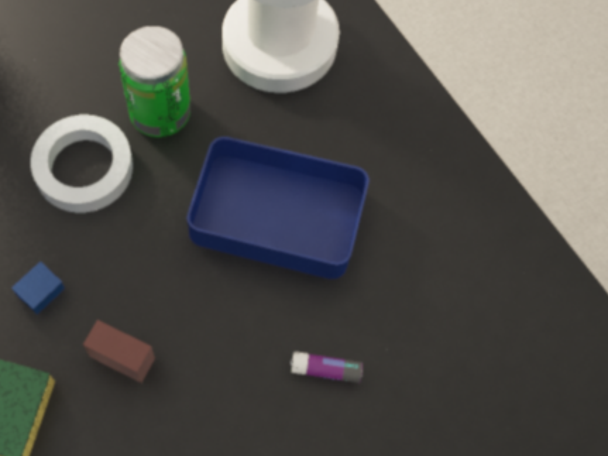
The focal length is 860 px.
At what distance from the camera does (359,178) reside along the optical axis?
97.0cm

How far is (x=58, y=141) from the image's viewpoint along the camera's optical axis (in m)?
0.971

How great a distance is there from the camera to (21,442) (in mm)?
816

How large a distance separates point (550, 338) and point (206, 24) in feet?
1.777

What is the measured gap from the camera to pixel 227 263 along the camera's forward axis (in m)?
0.943

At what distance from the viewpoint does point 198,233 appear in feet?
3.013

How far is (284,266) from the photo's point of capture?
942 millimetres

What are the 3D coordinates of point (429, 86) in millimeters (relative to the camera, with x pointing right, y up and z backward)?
(145, 166, -1055)

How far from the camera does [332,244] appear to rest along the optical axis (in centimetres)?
95.8

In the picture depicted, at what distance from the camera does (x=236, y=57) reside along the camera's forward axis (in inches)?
39.96

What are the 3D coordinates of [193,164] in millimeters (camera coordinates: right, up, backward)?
(-127, 74, -991)

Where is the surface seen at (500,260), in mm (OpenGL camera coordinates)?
(208, -35, -968)

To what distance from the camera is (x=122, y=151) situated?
964 mm
